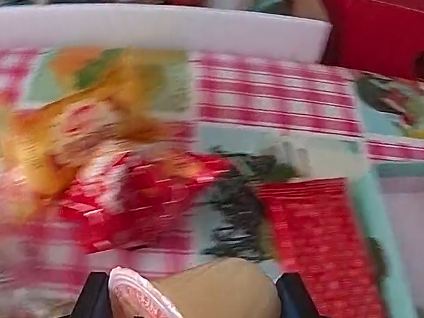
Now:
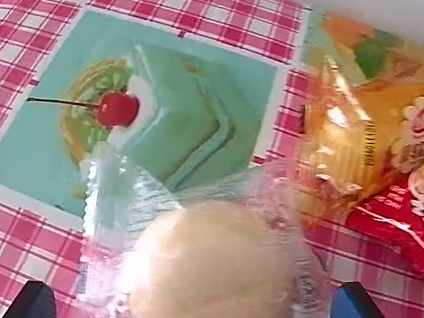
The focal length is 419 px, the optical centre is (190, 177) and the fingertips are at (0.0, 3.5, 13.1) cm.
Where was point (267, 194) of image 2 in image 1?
out of view
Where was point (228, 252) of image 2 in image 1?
out of view
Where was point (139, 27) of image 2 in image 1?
out of view
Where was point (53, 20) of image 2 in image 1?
out of view
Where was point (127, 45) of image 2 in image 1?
out of view
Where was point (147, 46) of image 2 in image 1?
out of view
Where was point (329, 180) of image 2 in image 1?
[27, 187]
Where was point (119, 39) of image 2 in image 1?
out of view
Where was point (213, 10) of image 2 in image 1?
out of view
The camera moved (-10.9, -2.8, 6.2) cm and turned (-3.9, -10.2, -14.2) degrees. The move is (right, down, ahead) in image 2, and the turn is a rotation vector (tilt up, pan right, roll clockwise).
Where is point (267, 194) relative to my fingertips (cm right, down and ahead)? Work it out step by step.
Same point in image 1: out of view, so can't triangulate
Depth by eye ≈ 18.9 cm
Right of the camera = (x - centre x) × depth / focal length = (267 - 190) × 18.9 / 419 = 3.5 cm
Down from the camera = (y - centre y) × depth / focal length = (194 - 177) × 18.9 / 419 = 0.8 cm
Offset = (right, down, depth) - fingertips = (3.5, 0.8, 18.9) - (0.0, 3.5, 13.1) = (3.5, -2.7, 5.8) cm
If I closed now, would that point be between the fingertips? no
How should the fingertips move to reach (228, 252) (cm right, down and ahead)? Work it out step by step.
Same point in image 1: out of view, so can't triangulate
Depth by eye ≈ 13.0 cm
Right of the camera = (x - centre x) × depth / focal length = (228 - 190) × 13.0 / 419 = 1.2 cm
Down from the camera = (y - centre y) × depth / focal length = (252 - 177) × 13.0 / 419 = 2.3 cm
Offset = (right, down, depth) - fingertips = (1.2, 2.3, 13.0) - (0.0, 3.5, 13.1) = (1.2, -1.2, -0.1) cm
If I closed now, would that point be between the fingertips? maybe
